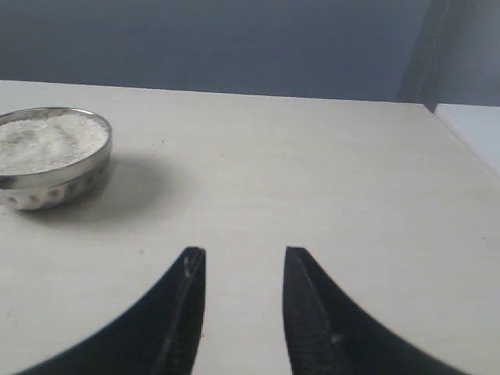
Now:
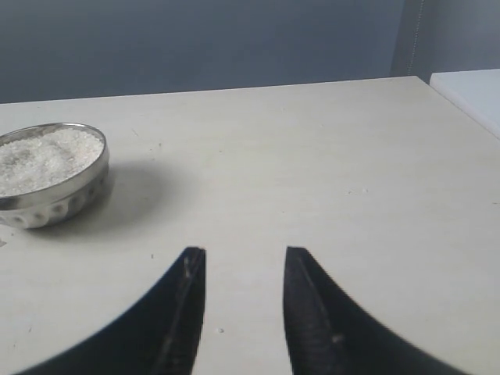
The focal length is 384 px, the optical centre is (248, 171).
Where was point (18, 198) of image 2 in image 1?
[16, 178]
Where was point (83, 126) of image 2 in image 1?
[90, 114]
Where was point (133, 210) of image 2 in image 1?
[129, 204]
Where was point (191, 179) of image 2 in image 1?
[190, 179]
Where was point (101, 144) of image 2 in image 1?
[107, 133]
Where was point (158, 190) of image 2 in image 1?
[157, 186]
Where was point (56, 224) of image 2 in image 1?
[49, 209]
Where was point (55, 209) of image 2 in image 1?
[51, 194]
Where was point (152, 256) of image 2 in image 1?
[143, 252]
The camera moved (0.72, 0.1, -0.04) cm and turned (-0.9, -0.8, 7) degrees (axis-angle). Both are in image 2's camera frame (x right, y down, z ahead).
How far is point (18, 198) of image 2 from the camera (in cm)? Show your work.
Same point in image 1: (16, 178)
Lens distortion: small
Without the rotation = (16, 178) rotated by (0.9, 0.8, -7) degrees = (26, 200)
Parallax in x = 26 - 18 = 8 px, too small to triangulate
Depth by eye: about 33.5 cm
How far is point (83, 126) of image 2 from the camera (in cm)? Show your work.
Same point in image 1: (90, 114)
Lens distortion: small
Without the rotation = (90, 114) rotated by (0.9, 0.8, -7) degrees = (90, 127)
Parallax in x = 90 - 83 = 7 px, too small to triangulate
Depth by eye: about 43.8 cm
